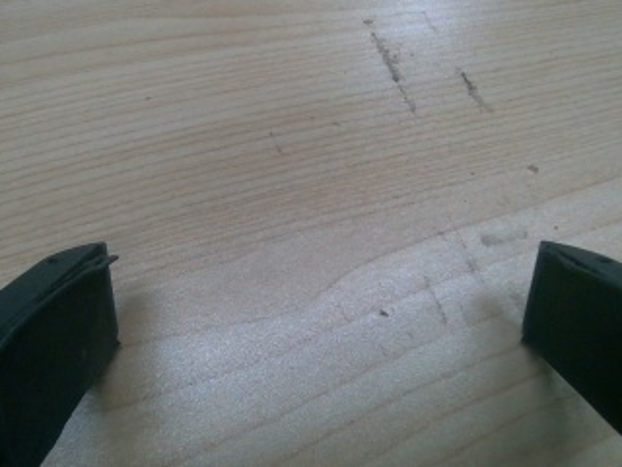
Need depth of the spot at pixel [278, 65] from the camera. about 15 centimetres
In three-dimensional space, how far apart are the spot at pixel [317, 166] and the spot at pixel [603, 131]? about 10 centimetres
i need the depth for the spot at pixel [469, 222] about 13 centimetres
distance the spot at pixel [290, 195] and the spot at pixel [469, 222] about 5 centimetres
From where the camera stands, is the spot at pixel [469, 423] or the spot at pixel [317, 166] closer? the spot at pixel [469, 423]
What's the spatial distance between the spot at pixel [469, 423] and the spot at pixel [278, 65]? about 13 centimetres
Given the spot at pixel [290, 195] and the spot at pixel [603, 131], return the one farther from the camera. the spot at pixel [603, 131]
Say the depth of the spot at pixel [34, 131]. about 13 centimetres
